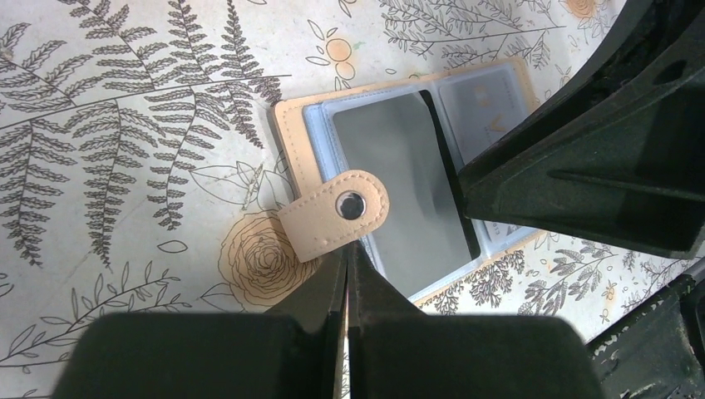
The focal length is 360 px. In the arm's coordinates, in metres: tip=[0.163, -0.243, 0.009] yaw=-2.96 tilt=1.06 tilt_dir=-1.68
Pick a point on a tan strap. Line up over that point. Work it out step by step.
Tan strap: at (319, 230)
Going straight down, the gripper lands at: (341, 248)
Gap right in the picture: about -0.019 m
Gap up in the picture: about 0.007 m
Picture right, in the arm's axes = (cos(yaw), sin(yaw)) = (cos(-2.96), sin(-2.96)) = (-0.984, -0.181)
Picture up, in the arm's axes = (-sin(yaw), cos(yaw)) = (0.181, -0.984)
Move = gap right * picture right + gap up * picture up = -0.019 * (-0.984, -0.181) + 0.007 * (0.181, -0.984) = (0.020, -0.003) m
New position = tip + move = (0.163, -0.243) + (0.020, -0.003) = (0.183, -0.246) m
Distance to move = sqrt(0.020^2 + (-0.003)^2) = 0.02022 m
Lined up before the move (within 0.02 m)? 0.02022 >= 0.02, so no
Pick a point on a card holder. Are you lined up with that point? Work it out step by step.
Card holder: at (405, 129)
Going straight down, the gripper lands at: (341, 248)
Gap right in the picture: about 0.026 m
Gap up in the picture: about 0.054 m
Picture right, in the arm's axes = (cos(yaw), sin(yaw)) = (cos(-2.96), sin(-2.96)) = (-0.984, -0.181)
Picture up, in the arm's axes = (-sin(yaw), cos(yaw)) = (0.181, -0.984)
Move = gap right * picture right + gap up * picture up = 0.026 * (-0.984, -0.181) + 0.054 * (0.181, -0.984) = (-0.016, -0.058) m
New position = tip + move = (0.163, -0.243) + (-0.016, -0.058) = (0.147, -0.301) m
Distance to move = sqrt((-0.016)^2 + (-0.058)^2) = 0.060 m
Lined up (within 0.02 m)? 0.060 >= 0.02, so no
